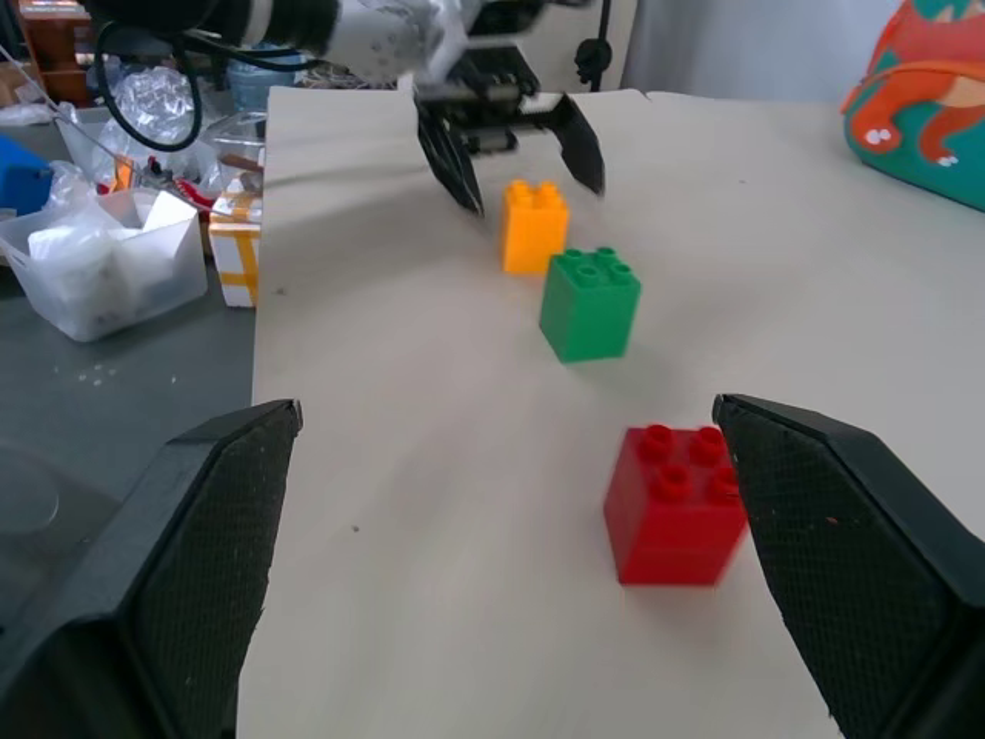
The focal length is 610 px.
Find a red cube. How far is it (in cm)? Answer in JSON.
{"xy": [673, 504], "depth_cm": 15.9}
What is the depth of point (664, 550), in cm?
17.1
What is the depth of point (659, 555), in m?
0.173
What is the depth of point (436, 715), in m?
0.158
